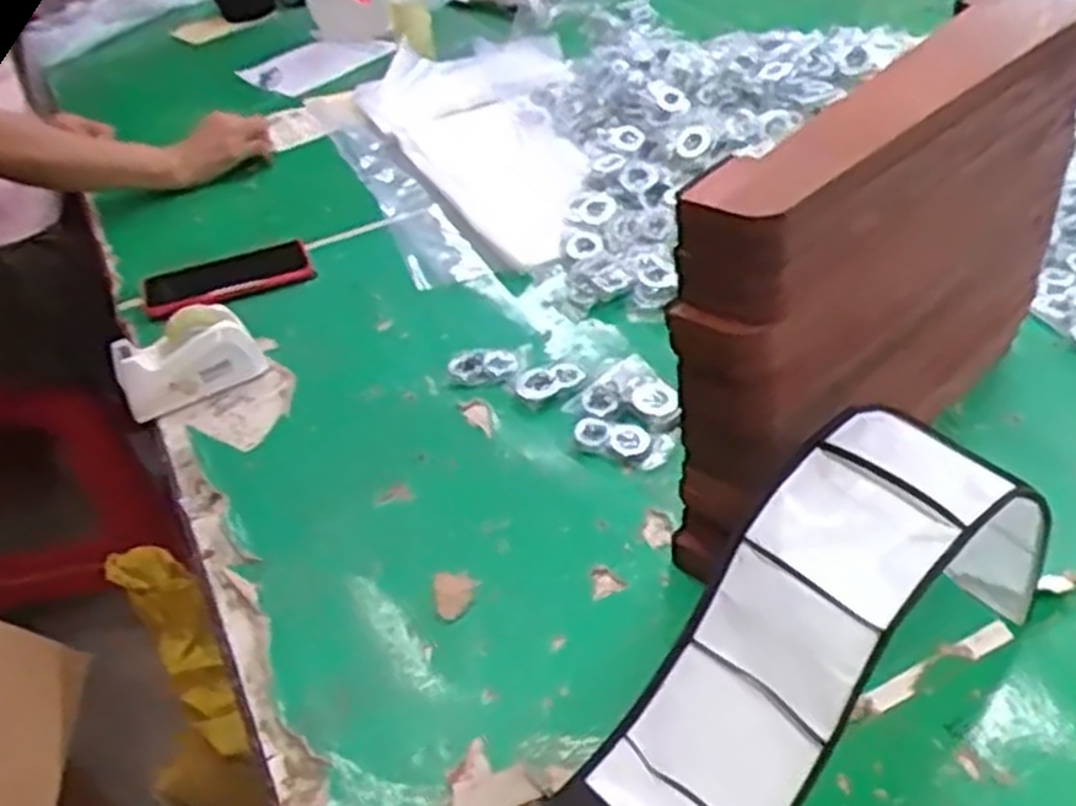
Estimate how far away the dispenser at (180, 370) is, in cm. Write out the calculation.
Opposite edges: (119, 384), (248, 332)
Actual size ≈ 11.8 cm
Apparent size = √((248 − 119)² + (384 − 332)²) = 139 px
Focal length ≈ 960 px
Depth = focal length × actual size ÷ apparent size = 960 × 11.8 ÷ 139 = 81.5 cm
